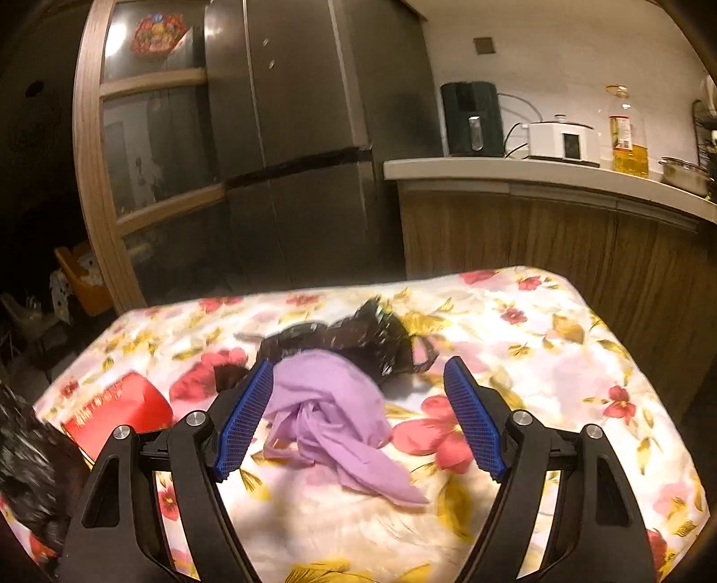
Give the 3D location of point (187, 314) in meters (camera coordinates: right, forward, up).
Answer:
(-0.258, 0.366, -0.032)

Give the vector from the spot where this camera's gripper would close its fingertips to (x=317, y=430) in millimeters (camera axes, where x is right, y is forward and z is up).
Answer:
(-23, 11, -40)

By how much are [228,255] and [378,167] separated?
87.1 cm

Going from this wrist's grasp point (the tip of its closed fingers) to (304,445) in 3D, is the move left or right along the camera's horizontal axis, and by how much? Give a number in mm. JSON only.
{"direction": "left", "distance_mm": 32}

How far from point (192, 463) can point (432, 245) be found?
800mm

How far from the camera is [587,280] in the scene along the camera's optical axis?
0.538m

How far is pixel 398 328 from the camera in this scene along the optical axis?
0.200 metres

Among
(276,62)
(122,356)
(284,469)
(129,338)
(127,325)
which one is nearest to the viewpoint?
(284,469)

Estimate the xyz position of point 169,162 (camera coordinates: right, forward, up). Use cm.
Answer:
(-81.3, 89.9, 56.9)

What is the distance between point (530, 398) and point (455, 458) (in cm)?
9.0

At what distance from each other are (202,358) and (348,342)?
17.7cm

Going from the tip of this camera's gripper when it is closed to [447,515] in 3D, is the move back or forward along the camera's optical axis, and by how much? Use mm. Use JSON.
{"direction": "back", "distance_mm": 28}

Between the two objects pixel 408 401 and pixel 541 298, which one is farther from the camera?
pixel 541 298

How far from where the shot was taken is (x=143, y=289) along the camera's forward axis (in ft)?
2.936

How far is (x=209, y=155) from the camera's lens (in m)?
1.051

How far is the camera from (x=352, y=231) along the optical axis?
756mm

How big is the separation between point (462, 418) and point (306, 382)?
0.093 m

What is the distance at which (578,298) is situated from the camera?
10.65 inches

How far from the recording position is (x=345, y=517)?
11.0 centimetres

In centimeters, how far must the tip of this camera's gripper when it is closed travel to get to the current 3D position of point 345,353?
4.6

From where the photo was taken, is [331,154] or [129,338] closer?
[129,338]

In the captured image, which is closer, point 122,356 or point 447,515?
point 447,515

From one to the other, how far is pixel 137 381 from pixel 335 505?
166 mm

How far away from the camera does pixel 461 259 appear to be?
75.0 cm

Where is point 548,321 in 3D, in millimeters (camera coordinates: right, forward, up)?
(213, 252, -31)

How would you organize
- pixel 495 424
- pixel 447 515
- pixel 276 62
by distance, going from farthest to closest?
1. pixel 276 62
2. pixel 447 515
3. pixel 495 424

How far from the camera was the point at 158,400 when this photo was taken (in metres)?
0.157
